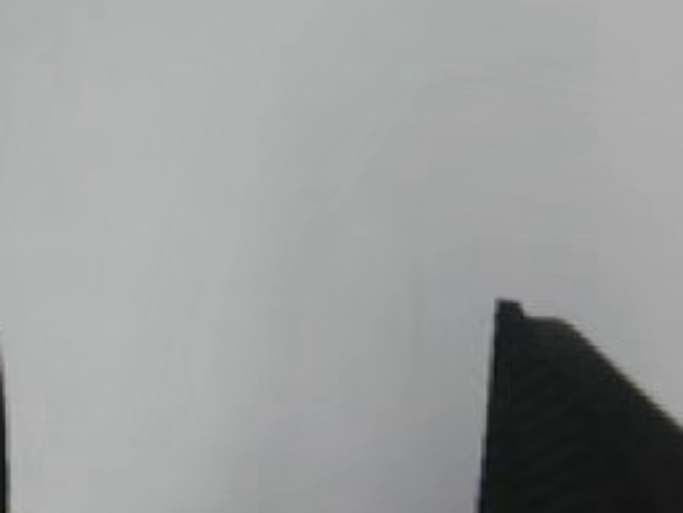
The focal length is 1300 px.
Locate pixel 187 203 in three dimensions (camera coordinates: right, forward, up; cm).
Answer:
(-4.5, 37.5, 1.5)

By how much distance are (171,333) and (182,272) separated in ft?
0.062

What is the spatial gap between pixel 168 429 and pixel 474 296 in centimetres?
9.1

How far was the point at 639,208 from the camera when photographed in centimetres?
37.9

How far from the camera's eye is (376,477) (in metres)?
0.338

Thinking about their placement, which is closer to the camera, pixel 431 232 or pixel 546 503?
pixel 546 503

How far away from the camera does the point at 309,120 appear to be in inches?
15.38

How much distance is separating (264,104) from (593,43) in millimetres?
105

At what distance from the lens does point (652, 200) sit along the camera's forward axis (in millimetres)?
380

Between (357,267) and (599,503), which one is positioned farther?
(357,267)

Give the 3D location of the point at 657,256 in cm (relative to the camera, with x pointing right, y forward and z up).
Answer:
(8.8, 37.2, 0.0)

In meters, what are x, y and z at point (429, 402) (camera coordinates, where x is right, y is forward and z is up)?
(0.023, 0.349, -0.038)

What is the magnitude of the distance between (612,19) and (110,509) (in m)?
0.215

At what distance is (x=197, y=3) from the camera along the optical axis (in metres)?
0.412

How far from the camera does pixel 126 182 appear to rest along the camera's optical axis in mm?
377

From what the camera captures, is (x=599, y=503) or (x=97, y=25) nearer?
(x=599, y=503)

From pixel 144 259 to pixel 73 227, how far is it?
0.077ft

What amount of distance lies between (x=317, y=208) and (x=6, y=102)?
0.333 ft

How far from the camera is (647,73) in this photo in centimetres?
40.3

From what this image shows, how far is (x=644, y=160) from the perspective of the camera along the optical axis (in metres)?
0.387

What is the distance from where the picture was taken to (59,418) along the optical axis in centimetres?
34.1
